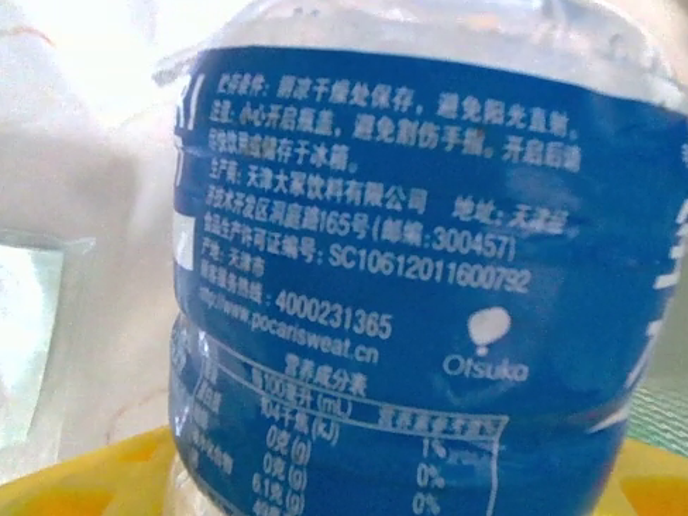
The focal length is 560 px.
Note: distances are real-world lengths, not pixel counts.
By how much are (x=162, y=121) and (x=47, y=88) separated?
0.036 meters

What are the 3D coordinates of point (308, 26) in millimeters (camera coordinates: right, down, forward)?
(-4, -26, 61)

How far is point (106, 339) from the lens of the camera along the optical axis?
0.636 feet

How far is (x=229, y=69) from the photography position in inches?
2.51

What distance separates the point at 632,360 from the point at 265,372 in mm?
41

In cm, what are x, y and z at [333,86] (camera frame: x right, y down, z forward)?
(-0.1, -1.7, 5.6)

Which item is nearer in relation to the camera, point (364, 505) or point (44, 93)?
point (364, 505)

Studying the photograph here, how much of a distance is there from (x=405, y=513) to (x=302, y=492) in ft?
0.038

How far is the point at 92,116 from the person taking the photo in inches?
7.24

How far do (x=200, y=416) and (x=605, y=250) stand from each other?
0.052 m

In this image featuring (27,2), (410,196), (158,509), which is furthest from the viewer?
(27,2)

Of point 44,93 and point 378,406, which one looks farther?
point 44,93

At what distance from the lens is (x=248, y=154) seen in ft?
0.199

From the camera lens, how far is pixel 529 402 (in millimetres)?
57

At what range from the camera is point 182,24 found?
0.187 meters

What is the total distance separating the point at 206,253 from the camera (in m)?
0.067

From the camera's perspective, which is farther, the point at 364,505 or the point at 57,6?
the point at 57,6

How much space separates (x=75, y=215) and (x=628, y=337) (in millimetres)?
176

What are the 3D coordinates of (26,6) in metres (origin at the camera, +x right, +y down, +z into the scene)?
(-0.100, -0.079, 0.173)

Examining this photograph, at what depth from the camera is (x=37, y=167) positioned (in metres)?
0.180

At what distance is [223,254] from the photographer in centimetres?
6.5

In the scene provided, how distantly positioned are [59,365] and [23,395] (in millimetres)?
14

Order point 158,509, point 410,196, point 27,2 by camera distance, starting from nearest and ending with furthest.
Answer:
point 410,196 → point 158,509 → point 27,2
